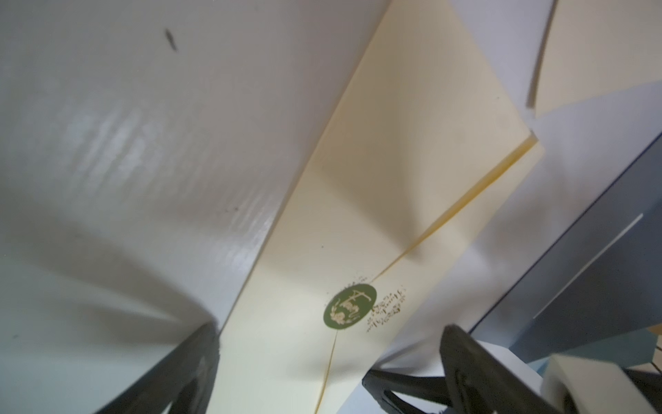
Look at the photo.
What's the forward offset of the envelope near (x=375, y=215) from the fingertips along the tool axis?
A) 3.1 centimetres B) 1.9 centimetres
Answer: A
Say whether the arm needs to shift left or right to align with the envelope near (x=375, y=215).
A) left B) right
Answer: B
